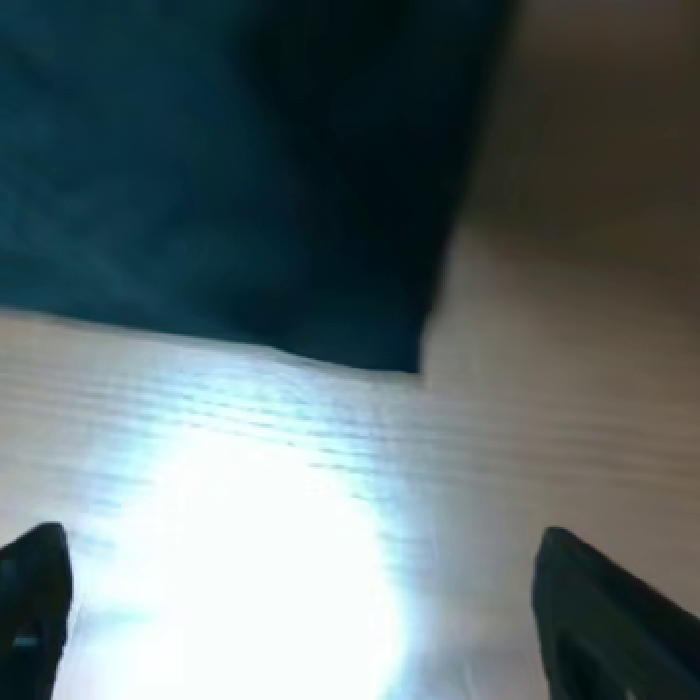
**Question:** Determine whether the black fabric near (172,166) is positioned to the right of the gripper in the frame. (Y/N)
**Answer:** N

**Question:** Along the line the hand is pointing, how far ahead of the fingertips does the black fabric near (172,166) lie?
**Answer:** Something like 9.9 cm.

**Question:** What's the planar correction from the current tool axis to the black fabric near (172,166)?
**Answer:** Move the gripper 3.5 cm left and 4.5 cm up.

